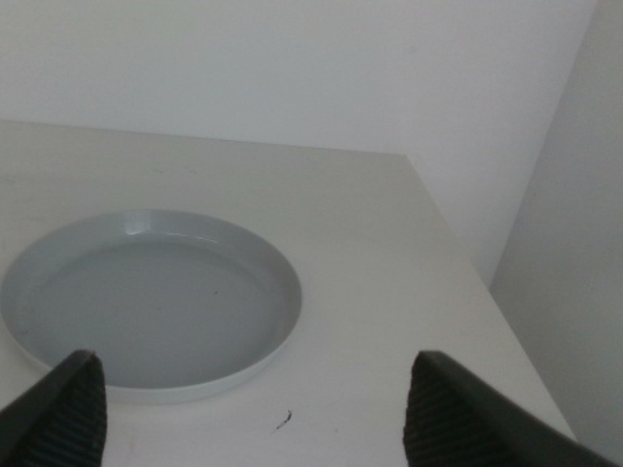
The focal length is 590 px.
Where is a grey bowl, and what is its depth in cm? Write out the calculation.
Position in the image: (151, 299)
Edges: (3, 280), (298, 318)
Span in the image = √((298 - 3)² + (318 - 280)²) = 297 px
Real span ≈ 19.0 cm
Distance = focal length × real span / span in the image = 590 × 19.0 / 297 = 37.7 cm
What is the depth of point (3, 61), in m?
0.605
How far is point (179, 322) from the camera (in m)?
0.378
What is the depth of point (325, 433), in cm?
31.1
